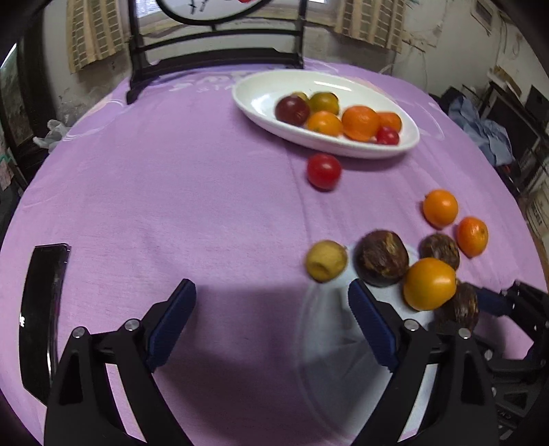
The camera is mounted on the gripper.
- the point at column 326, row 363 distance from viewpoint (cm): 10.3
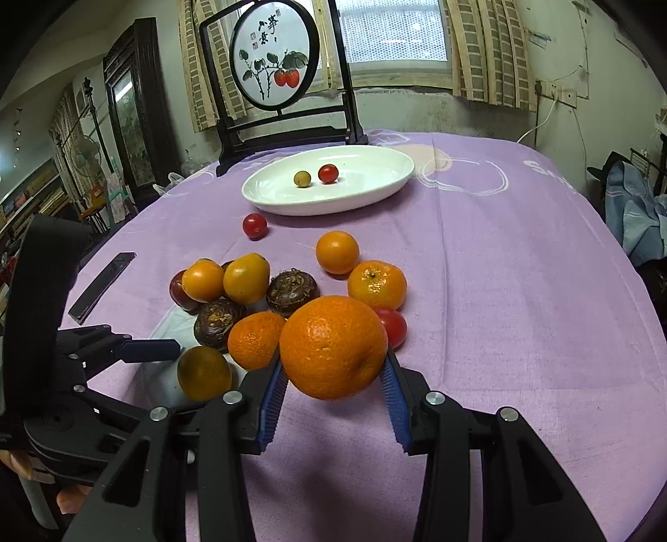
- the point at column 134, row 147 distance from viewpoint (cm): 115.3
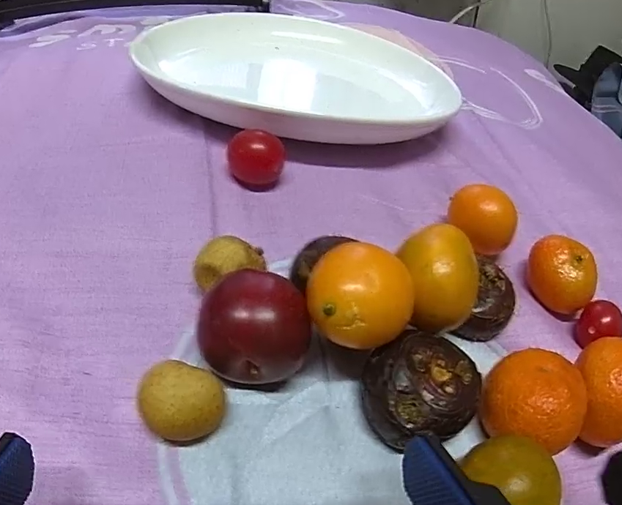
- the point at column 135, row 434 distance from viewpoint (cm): 12.9
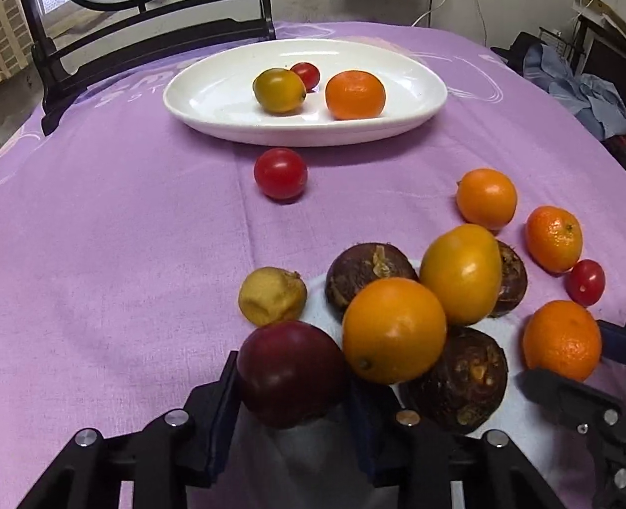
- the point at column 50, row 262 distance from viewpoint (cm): 15.1
